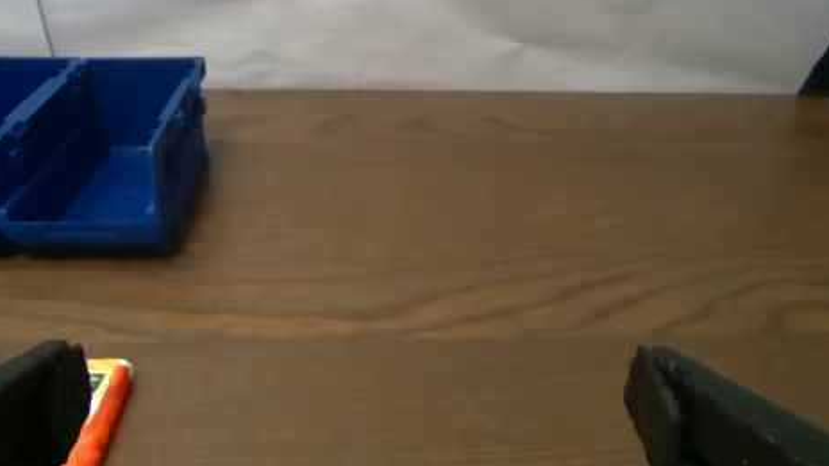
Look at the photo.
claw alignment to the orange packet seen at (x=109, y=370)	Left by 12.3 cm and down by 14.1 cm.
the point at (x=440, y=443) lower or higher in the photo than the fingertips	Lower.
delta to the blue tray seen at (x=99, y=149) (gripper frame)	Left by 21.8 cm, down by 13.3 cm and forward by 34.2 cm.
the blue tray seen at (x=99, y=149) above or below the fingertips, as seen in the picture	Above.
